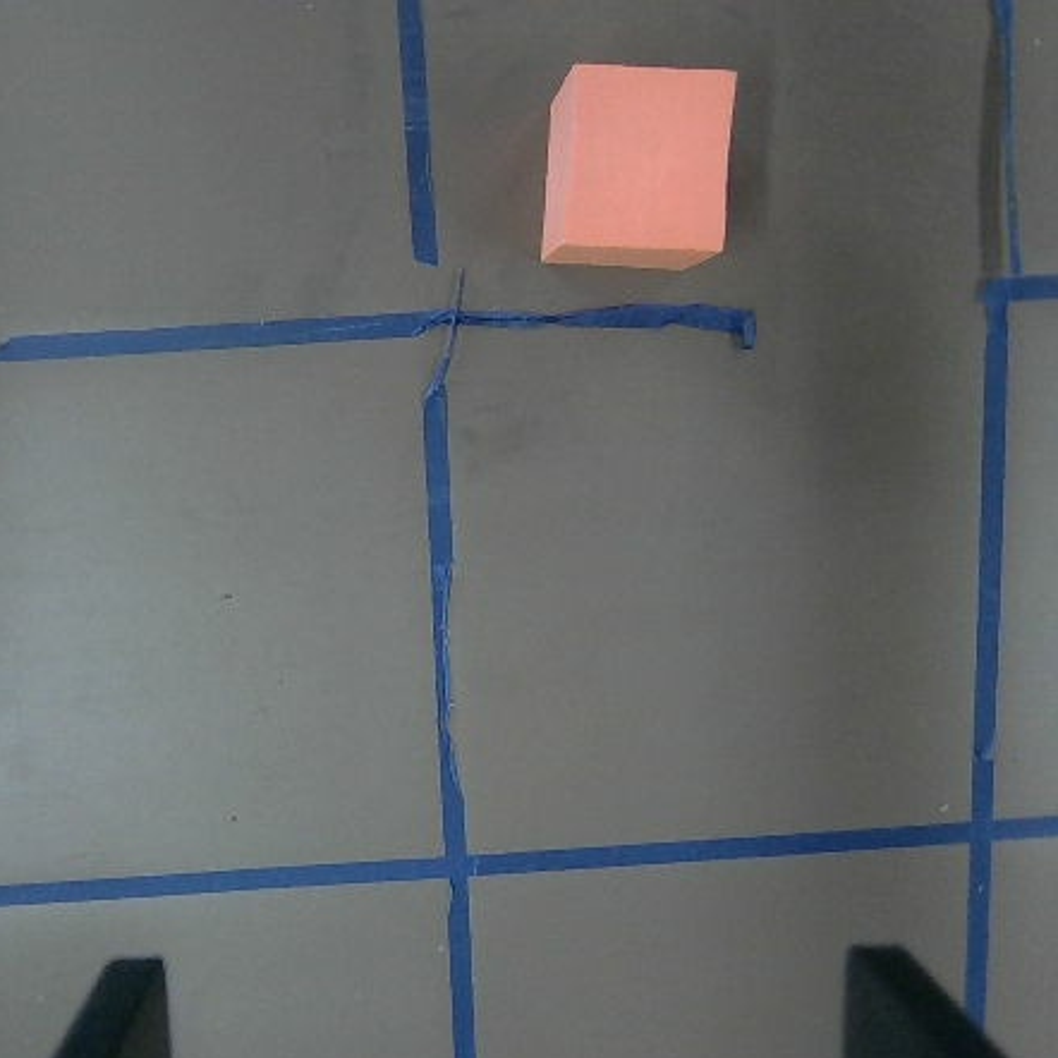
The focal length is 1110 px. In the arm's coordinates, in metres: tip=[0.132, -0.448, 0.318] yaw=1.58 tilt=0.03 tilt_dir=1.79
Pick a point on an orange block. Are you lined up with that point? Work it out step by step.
Orange block: pixel (637, 132)
Spot straight below the gripper: (431, 637)
Offset right in the picture ≈ 0.076 m
Offset up in the picture ≈ 0.191 m
Picture right, in the arm's axes = (cos(yaw), sin(yaw)) = (cos(1.58), sin(1.58)) = (-0.009, 1.000)
Picture up, in the arm's axes = (-sin(yaw), cos(yaw)) = (-1.000, -0.009)
Move = offset right × picture right + offset up × picture up = 0.076 × (-0.009, 1.000) + 0.191 × (-1.000, -0.009) = (-0.192, 0.074) m
Target = tip + move = (0.132, -0.448) + (-0.192, 0.074) = (-0.060, -0.374) m
Distance to move = √((-0.192)² + 0.074²) = 0.206 m
Lined up (within 0.02 m)? 0.206 ≥ 0.02, so no
